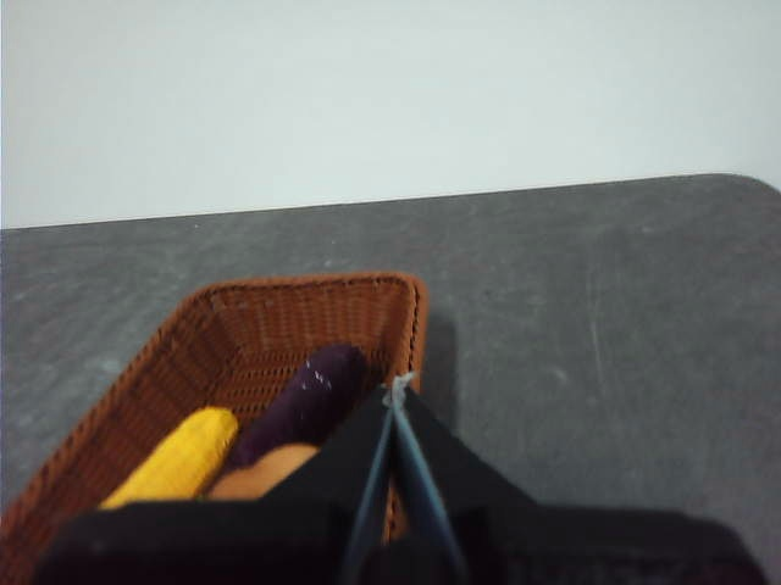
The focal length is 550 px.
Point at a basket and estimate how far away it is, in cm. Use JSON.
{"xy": [305, 305], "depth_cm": 44.7}
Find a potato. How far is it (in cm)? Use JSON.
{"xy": [264, 469], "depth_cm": 26.4}
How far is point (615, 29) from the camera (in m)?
0.646
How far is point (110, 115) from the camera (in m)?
0.723
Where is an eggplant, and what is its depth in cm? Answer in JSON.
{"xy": [305, 394], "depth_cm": 34.0}
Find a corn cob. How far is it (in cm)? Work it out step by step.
Location: (177, 458)
Edge pixels: (155, 450), (199, 492)
Apparent size = √((199 − 155)² + (492 − 450)²) = 61 px
Actual size ≈ 3.5 cm
Distance = focal length × actual size ÷ apparent size = 550 × 3.5 ÷ 61 = 31.6 cm
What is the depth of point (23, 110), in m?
0.722
